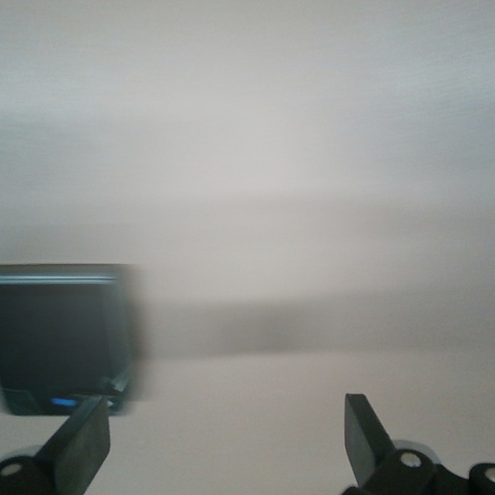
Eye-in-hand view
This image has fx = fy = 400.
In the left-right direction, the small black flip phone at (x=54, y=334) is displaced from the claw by 91 mm to the left.
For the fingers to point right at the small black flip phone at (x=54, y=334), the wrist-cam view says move up.
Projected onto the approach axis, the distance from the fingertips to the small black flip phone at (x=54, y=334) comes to 40 mm.
